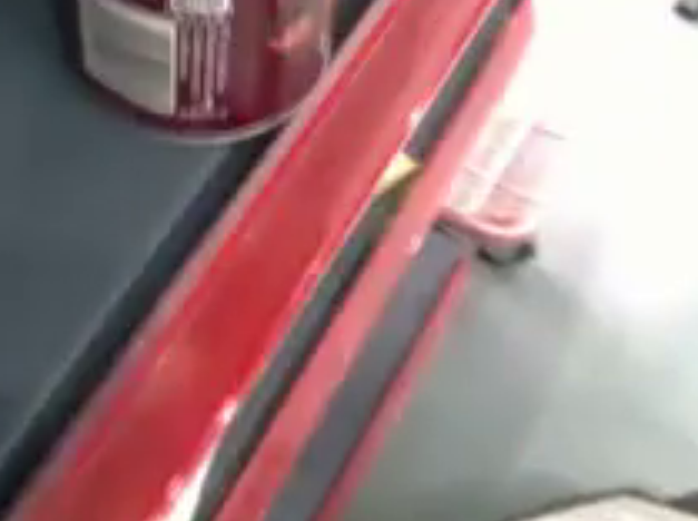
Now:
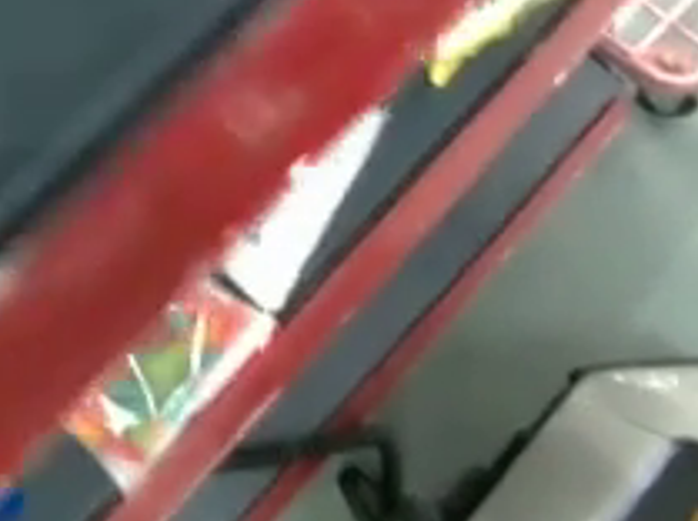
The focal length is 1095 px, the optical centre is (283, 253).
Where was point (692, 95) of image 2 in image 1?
[526, 242]
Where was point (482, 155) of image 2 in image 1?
[350, 347]
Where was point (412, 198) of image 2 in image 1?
[292, 404]
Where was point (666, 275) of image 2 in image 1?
[541, 416]
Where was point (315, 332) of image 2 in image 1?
out of view
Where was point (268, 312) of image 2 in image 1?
out of view
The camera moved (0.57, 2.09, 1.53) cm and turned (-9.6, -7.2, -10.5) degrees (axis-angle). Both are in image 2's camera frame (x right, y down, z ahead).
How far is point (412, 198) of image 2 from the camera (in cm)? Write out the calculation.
In image 1: (292, 404)
Lens distortion: small
Without the rotation = (292, 404) rotated by (9.6, 7.2, 10.5) degrees = (418, 233)
Parallax in y = 233 - 198 = 35 px
Pixels from centre = 233 - 253 = -20 px
Depth = (focal length × move down - pixels from centre × move ahead) / parallax = (1095 × 2.09 - (-20) × 1.53) / 35 = (2288.55 - (-30.6)) / 35 = 2319.15 / 35 = 66.3 cm
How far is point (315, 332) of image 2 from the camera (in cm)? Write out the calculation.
In image 1: out of view, so can't triangulate
Depth by eye ≈ 66.2 cm
